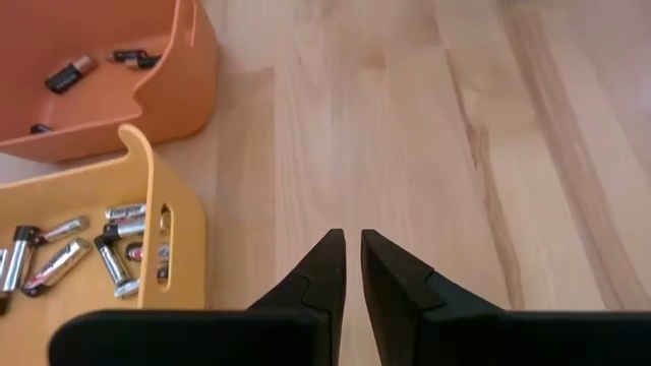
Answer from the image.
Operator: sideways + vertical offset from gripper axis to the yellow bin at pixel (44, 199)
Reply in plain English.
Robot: The sideways and vertical offset from the gripper's axis to the yellow bin at pixel (44, 199) is 0.218 m to the left and 0.035 m down.
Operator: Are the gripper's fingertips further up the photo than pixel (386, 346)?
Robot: Yes.
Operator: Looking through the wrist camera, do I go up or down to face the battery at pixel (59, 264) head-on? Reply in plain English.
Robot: Down, in the camera frame.
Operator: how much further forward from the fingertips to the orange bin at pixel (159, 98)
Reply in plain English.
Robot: Roughly 0.125 m ahead of the tips.
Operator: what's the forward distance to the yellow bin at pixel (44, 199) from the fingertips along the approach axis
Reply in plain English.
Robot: 0.123 m along the approach axis.
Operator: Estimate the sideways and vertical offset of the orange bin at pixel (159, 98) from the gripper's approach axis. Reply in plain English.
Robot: Shift 0.121 m to the left and 0.036 m up.
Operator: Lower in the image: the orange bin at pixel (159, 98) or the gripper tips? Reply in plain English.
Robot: In the image, the gripper tips appear lower than the orange bin at pixel (159, 98).
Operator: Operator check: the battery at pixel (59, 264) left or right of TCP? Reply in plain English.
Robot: The answer is left.
